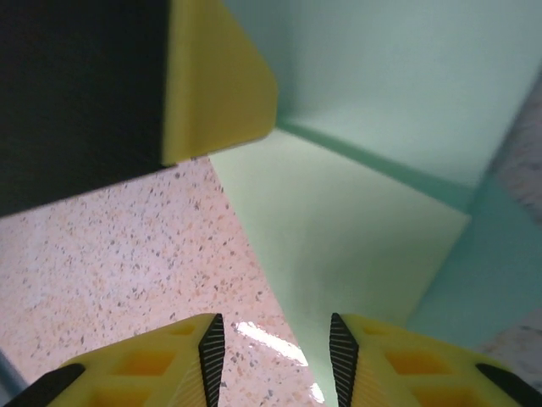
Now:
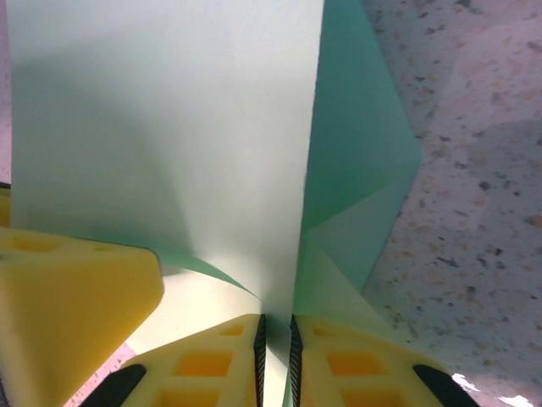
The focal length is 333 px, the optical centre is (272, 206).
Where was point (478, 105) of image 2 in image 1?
out of view
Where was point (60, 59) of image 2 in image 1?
out of view
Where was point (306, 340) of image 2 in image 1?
on the gripper
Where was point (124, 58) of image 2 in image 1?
out of view
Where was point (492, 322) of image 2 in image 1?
out of view
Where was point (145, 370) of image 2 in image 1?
on the gripper
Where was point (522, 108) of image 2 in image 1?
out of view
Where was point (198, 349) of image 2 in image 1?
on the gripper
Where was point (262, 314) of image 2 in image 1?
on the gripper
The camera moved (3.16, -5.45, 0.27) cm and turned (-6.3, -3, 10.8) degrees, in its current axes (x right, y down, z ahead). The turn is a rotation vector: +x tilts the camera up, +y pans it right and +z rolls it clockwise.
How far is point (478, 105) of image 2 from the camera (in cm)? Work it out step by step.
Match in image 1: out of view, so can't triangulate
Depth by eye ≈ 8.4 cm
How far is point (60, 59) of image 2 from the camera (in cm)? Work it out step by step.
Match in image 1: out of view, so can't triangulate
Depth by eye ≈ 9.7 cm
